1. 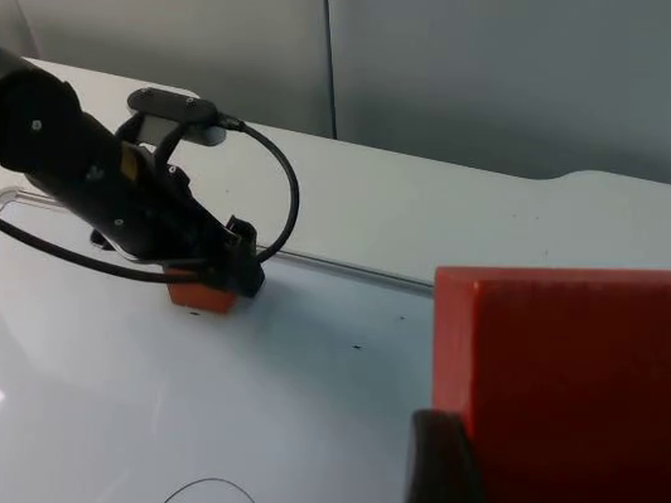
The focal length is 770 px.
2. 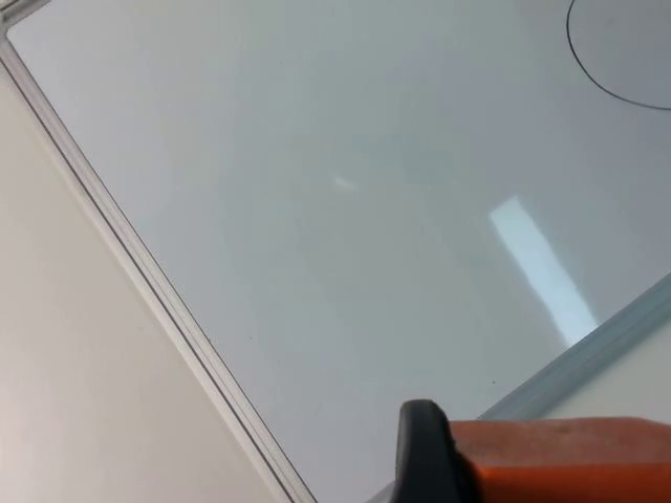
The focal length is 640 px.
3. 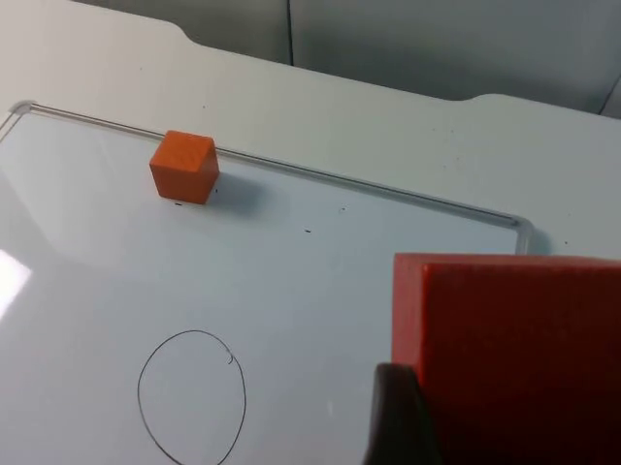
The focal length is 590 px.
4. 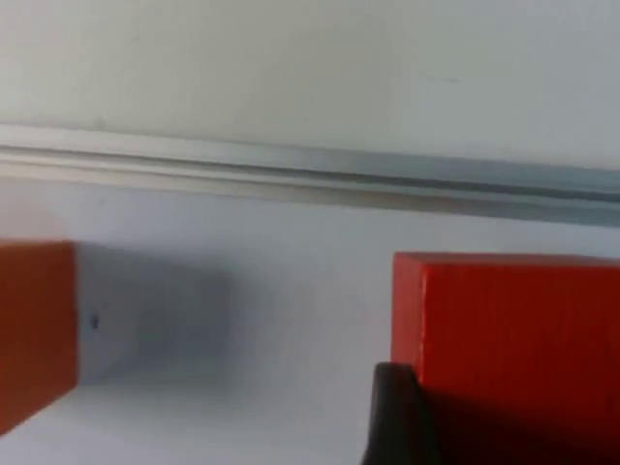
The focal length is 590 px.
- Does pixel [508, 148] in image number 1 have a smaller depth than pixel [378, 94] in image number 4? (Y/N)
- N
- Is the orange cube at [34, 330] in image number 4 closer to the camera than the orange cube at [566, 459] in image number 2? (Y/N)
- N
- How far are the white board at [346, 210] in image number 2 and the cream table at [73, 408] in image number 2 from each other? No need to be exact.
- 8 inches
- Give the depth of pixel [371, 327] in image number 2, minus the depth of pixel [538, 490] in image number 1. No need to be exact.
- 11 inches
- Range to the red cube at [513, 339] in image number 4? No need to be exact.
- 4 inches
